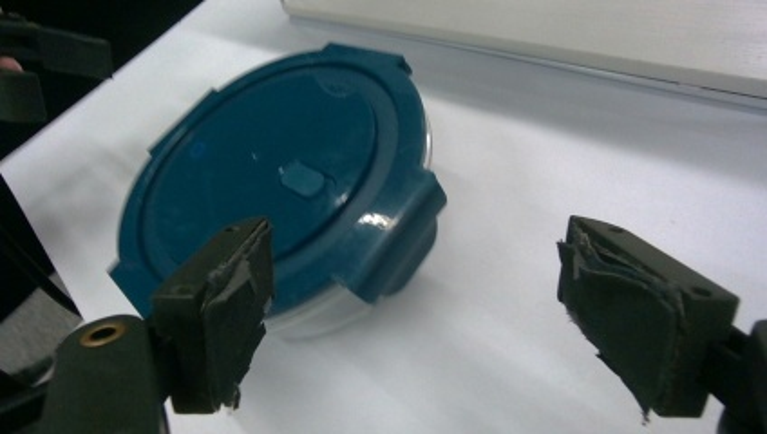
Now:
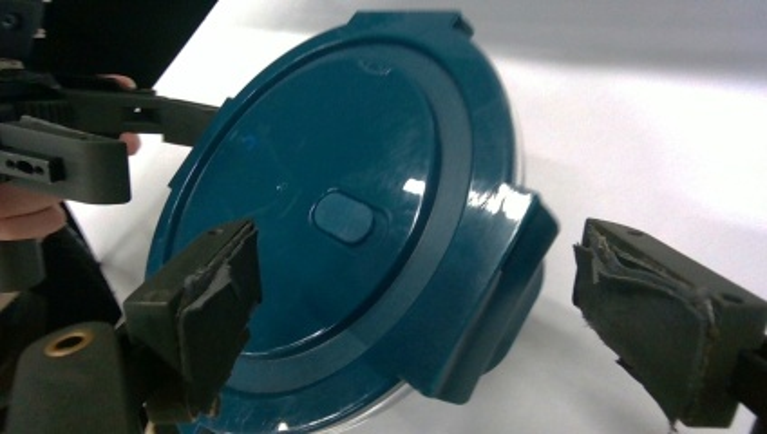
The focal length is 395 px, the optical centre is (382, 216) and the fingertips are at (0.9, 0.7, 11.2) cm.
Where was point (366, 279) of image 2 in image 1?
[314, 220]
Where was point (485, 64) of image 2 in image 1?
[416, 95]
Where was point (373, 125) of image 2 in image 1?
[329, 124]
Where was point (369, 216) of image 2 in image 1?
[322, 180]
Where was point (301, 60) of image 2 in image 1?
[279, 70]
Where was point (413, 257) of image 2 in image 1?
[349, 208]
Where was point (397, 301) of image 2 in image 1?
[334, 232]
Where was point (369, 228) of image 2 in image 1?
[321, 189]
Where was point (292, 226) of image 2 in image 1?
[262, 184]
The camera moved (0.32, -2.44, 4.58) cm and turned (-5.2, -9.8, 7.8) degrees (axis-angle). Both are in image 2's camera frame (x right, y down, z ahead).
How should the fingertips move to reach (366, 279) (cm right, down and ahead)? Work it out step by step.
In image 1: (314, 220)
Lens distortion: small
Without the rotation = (314, 220) rotated by (5.2, 9.8, -7.8) degrees = (381, 189)
Disparity in y = 189 − 279 = -90 px
Pixels from centre = 189 − 216 = -27 px
Depth = (focal length × move down − pixels from centre × move ahead) / disparity = (395 × (-2.44) − (-27) × 4.58) / (-90) = (-963.8 − (-123.66)) / (-90) = -840.14 / (-90) = 9.3 cm
Right of the camera = (x − centre x) × depth / focal length = (366 − 382) × 9.3 / 395 = -0.4 cm
Down from the camera = (y − centre y) × depth / focal length = (279 − 216) × 9.3 / 395 = 1.5 cm
Offset = (right, down, depth) − fingertips = (-0.4, 1.5, 9.3) − (0.9, 0.7, 11.2) = (-1.3, 0.8, -1.9) cm
If I closed now, would that point be between the fingertips? yes
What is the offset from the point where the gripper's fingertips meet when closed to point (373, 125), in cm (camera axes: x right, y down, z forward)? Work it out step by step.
In image 1: (329, 124)
Lens distortion: small
Without the rotation = (329, 124) rotated by (5.2, 9.8, -7.8) degrees = (382, 90)
Disparity in y = 90 − 125 = -35 px
Pixels from centre = 90 − 216 = -126 px
Depth = (focal length × move down − pixels from centre × move ahead) / disparity = (395 × (-2.44) − (-126) × 4.58) / (-35) = (-963.8 − (-577.08)) / (-35) = -386.72 / (-35) = 11.0 cm
Right of the camera = (x − centre x) × depth / focal length = (373 − 382) × 11.0 / 395 = -0.3 cm
Down from the camera = (y − centre y) × depth / focal length = (125 − 216) × 11.0 / 395 = -2.5 cm
Offset = (right, down, depth) − fingertips = (-0.3, -2.5, 11.0) − (0.9, 0.7, 11.2) = (-1.2, -3.2, -0.2) cm
If I closed now, would that point be between the fingertips? no
